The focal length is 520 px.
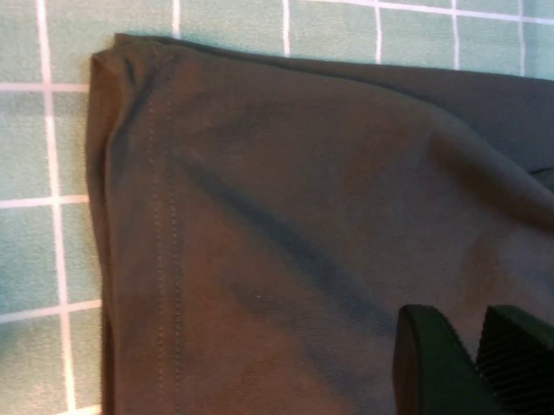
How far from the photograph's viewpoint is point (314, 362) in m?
0.23

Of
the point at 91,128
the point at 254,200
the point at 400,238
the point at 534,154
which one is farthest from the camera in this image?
the point at 534,154

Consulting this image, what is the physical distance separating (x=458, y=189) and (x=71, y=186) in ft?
0.60

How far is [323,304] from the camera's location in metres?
0.23

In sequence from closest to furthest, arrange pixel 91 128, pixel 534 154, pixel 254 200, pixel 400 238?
pixel 91 128 → pixel 254 200 → pixel 400 238 → pixel 534 154

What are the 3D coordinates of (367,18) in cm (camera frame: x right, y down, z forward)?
(4.1, -8.5, 23.7)

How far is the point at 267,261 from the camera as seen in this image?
21.8 centimetres

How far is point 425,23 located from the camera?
0.25m

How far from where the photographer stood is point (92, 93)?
0.18m

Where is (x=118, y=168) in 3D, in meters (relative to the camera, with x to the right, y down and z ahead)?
(-0.058, -0.014, 0.189)

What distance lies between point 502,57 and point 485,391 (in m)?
0.23

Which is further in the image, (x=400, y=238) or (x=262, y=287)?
(x=400, y=238)

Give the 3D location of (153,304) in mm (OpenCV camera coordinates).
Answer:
(-47, 37, 196)

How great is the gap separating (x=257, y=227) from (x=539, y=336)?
12.8cm

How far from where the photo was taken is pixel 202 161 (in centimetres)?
20.3

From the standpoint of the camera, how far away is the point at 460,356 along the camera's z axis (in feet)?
0.31

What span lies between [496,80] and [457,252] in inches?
3.56

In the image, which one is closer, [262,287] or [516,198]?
[262,287]

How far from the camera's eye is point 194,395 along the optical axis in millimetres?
206

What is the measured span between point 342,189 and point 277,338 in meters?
0.07

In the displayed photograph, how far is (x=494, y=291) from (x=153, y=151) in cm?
19.6

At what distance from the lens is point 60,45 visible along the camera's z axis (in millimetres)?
180

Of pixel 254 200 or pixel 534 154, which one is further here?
pixel 534 154
